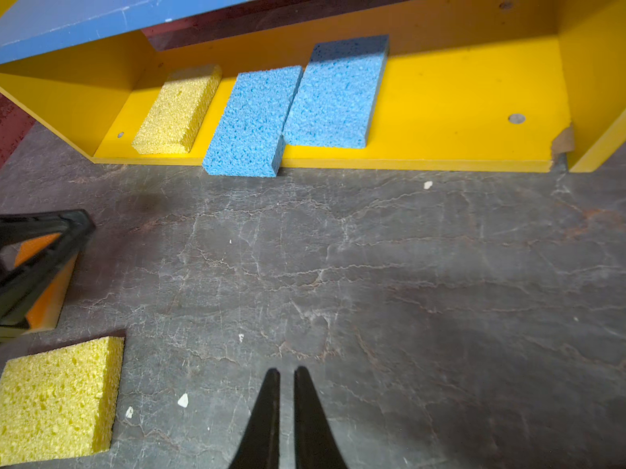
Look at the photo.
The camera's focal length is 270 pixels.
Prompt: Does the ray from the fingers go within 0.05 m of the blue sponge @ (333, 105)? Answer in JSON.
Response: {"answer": false}

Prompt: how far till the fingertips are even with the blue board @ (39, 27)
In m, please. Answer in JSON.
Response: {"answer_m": 0.184}

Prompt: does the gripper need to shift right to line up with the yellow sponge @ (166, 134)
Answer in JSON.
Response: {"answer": false}

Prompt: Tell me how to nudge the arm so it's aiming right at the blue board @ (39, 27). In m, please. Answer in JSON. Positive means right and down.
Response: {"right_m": -0.188, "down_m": -0.129}

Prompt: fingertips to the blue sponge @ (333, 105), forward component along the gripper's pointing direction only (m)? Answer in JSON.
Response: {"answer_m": 0.200}

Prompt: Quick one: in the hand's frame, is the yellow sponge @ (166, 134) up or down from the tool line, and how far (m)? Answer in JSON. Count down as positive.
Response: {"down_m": -0.047}

